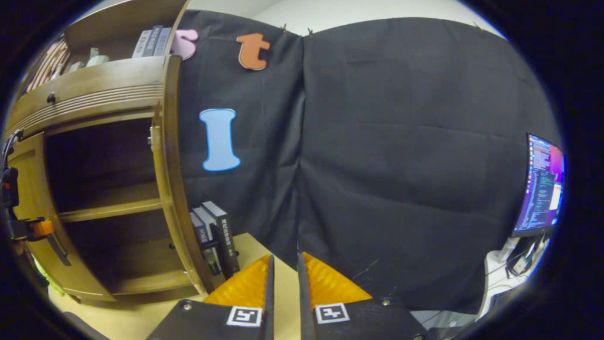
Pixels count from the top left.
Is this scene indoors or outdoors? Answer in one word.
Indoors
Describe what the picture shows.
A fisheye view from a gripper with orange fingertips shows a wooden cabinet with open shelves on the left, black cloth hung behind with colourful letter shapes on it, some books, and a lit screen on the right.
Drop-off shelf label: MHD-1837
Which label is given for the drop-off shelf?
MHD-1837
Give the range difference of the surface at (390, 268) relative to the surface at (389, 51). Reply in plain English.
The surface at (390, 268) sits 11.7 cm further back.
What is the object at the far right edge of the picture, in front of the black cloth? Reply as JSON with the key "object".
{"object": "computer monitor"}
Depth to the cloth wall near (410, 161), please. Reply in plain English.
Around 64.0 cm.
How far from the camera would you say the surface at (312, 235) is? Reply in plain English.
112.8 cm.
